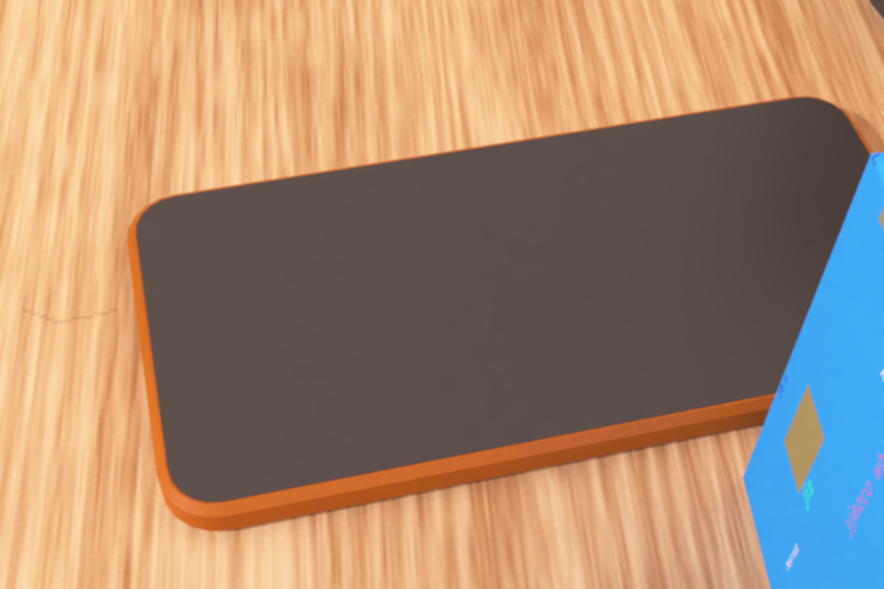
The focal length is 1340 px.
Please compute the straight-line distance between the phone at (482, 306) and the spot at (322, 444).
[a] 0.090 meters
[b] 0.042 meters
Answer: b
What's the camera's distance to the spot at (64, 22)?
[a] 0.611 meters
[b] 0.315 meters
[c] 0.162 meters
[d] 0.084 meters
Answer: b
Find the depth of the phone at (482, 306).
[a] 0.459 meters
[b] 0.256 meters
Answer: b
I want to know how far the spot at (502, 224) is from the camera.
[a] 0.269 meters
[b] 0.177 meters
Answer: a
Distance of the spot at (322, 444) from the lens?
[a] 2.367 meters
[b] 0.236 meters
[c] 0.510 meters
[d] 1.098 meters
Answer: b
What's the depth to the spot at (241, 379)?
[a] 0.157 meters
[b] 0.101 meters
[c] 0.244 meters
Answer: c
